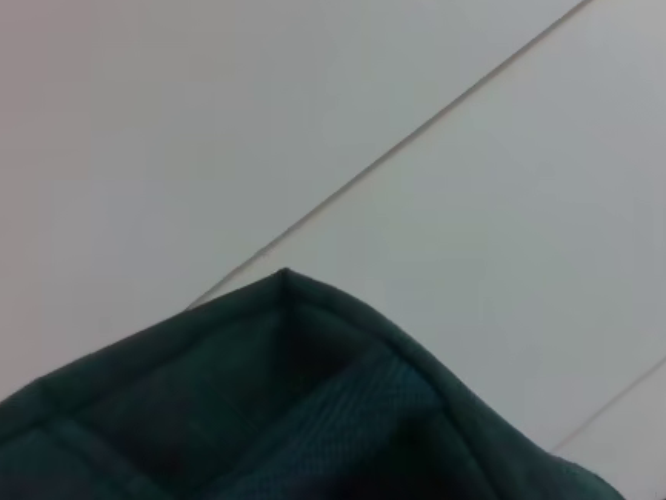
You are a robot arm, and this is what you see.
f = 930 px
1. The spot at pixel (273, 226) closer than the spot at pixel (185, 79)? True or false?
false
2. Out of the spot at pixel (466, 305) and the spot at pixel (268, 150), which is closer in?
the spot at pixel (268, 150)
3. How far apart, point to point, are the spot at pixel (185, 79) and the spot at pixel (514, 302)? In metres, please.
0.294 m
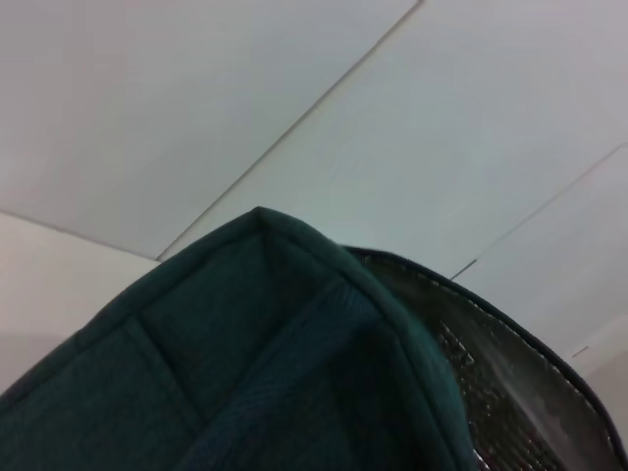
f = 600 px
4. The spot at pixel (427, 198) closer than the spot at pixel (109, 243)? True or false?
false
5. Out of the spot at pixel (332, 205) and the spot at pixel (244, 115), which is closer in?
the spot at pixel (244, 115)
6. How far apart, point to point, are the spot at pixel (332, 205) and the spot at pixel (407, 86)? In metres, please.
0.118 m
